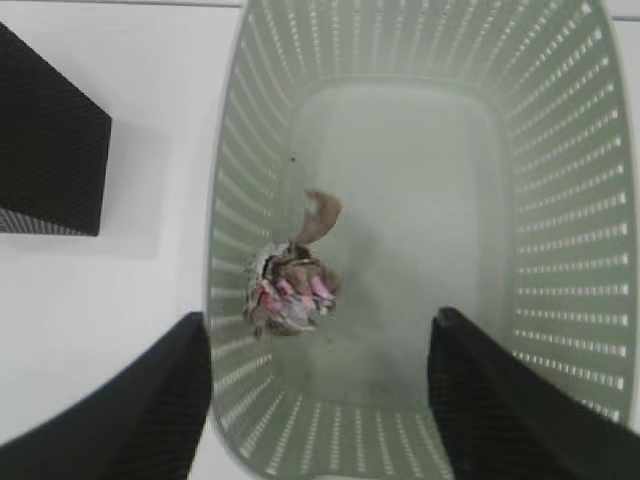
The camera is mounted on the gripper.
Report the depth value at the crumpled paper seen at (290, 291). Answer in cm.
23.1
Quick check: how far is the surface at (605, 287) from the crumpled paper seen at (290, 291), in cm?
13.0
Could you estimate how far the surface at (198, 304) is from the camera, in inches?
10.7
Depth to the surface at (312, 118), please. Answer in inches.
11.2
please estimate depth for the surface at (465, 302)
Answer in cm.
26.3
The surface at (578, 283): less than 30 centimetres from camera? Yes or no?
yes
